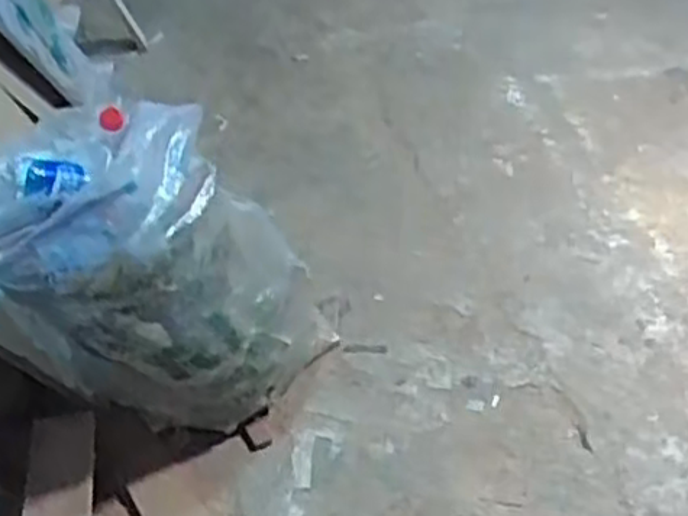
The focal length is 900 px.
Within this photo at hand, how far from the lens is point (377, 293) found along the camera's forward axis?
180.6 centimetres

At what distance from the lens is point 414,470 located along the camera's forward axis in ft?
4.806

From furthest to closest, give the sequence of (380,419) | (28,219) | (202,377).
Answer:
(380,419), (202,377), (28,219)

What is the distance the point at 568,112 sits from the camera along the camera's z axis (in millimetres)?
2400

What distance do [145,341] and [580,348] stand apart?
800 millimetres

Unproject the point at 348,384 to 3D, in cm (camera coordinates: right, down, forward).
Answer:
(0.8, 23.0, 163.8)

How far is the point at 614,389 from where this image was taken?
61.59 inches

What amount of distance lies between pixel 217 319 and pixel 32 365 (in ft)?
1.189

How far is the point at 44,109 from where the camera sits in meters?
2.262

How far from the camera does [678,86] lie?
2501 mm

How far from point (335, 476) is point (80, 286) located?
1.761 feet

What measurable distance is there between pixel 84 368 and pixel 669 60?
6.163 feet

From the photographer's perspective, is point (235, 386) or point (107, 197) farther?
point (235, 386)

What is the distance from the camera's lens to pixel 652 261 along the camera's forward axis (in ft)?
6.147

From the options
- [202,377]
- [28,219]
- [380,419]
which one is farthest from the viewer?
[380,419]

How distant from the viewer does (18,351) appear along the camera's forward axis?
1448mm

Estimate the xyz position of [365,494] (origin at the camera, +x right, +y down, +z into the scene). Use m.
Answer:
(0.034, 0.376, 1.431)

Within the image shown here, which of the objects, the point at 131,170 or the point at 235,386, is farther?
the point at 235,386

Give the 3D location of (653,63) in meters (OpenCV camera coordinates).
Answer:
(0.899, -0.565, 2.623)

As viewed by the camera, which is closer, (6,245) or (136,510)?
(6,245)

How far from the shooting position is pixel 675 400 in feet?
5.110

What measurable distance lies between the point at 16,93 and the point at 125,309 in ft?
4.118

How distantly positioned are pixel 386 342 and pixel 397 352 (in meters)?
0.034
